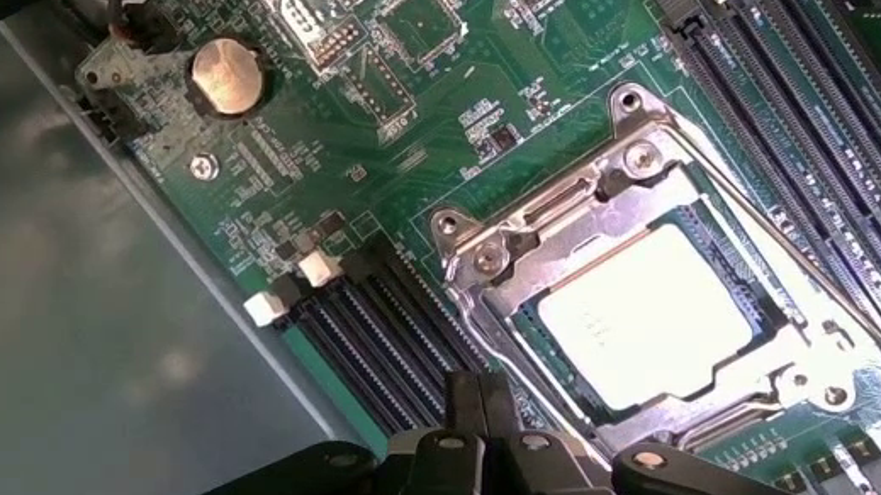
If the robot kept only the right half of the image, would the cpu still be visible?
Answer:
yes
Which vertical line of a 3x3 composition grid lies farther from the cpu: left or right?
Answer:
left
